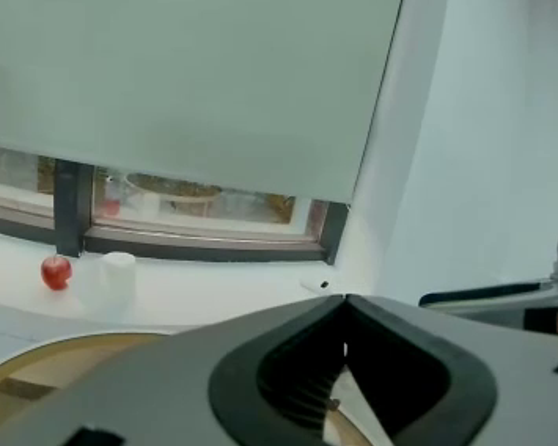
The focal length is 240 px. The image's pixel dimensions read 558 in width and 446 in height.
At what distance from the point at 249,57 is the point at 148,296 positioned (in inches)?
26.98

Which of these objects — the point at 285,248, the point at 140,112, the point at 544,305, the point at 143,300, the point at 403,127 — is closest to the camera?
the point at 544,305

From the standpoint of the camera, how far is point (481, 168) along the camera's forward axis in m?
0.776

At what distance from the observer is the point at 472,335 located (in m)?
0.054

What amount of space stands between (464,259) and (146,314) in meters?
1.268

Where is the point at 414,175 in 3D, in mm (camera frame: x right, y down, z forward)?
(415, -142, 644)

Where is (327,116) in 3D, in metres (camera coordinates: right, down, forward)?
(0.147, -0.342, 0.706)

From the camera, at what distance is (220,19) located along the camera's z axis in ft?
1.669

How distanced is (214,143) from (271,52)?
0.998ft

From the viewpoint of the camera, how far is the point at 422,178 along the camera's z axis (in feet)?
2.165

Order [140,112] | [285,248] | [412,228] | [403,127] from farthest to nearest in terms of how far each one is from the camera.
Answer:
[285,248], [412,228], [403,127], [140,112]

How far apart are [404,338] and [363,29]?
924mm

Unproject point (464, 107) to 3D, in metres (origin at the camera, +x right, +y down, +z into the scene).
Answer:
(0.664, -0.415, 0.624)

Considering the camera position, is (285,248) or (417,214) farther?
(285,248)

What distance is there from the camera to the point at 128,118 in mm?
546

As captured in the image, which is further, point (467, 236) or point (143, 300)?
point (467, 236)

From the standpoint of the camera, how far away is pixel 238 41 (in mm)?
546

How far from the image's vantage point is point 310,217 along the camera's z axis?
1141 mm

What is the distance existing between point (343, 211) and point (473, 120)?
2.166 feet

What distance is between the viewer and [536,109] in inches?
29.94

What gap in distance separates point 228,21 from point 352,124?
50.9 centimetres

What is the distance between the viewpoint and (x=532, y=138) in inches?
32.43
